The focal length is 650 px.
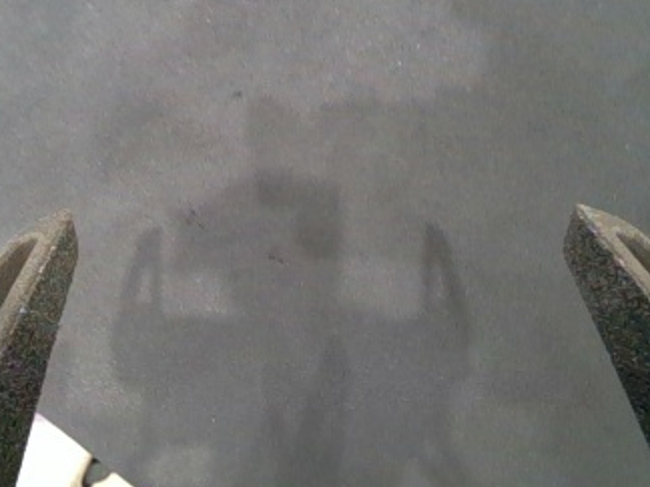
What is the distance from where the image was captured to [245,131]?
0.750ft

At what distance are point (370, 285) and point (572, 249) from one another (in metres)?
0.113

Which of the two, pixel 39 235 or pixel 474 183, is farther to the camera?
pixel 474 183

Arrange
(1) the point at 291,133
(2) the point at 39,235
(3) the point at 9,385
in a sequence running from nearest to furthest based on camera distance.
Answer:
(3) the point at 9,385 < (2) the point at 39,235 < (1) the point at 291,133

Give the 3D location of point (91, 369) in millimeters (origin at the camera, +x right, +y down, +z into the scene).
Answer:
(-86, 47, 233)

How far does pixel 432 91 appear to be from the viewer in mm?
231

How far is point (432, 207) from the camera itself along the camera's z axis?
9.24 inches

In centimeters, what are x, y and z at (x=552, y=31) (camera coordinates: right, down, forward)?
(7.7, -7.3, 23.1)

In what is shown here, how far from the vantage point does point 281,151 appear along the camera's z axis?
0.754ft

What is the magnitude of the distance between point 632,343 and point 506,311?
0.134 m

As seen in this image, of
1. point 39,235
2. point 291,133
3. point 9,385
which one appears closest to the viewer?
point 9,385

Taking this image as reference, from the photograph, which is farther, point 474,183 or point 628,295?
point 474,183

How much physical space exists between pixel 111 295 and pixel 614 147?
0.186 meters

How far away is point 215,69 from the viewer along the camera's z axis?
0.226m

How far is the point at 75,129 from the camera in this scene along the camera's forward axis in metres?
0.225

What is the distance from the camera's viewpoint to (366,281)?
0.236 m

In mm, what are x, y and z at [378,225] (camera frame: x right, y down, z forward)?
(18, -6, 234)

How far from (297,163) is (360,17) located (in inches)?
2.13

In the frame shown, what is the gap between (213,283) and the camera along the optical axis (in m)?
0.233

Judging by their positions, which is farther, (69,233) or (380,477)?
(380,477)

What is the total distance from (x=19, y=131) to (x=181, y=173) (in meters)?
0.060

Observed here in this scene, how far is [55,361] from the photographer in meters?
0.232
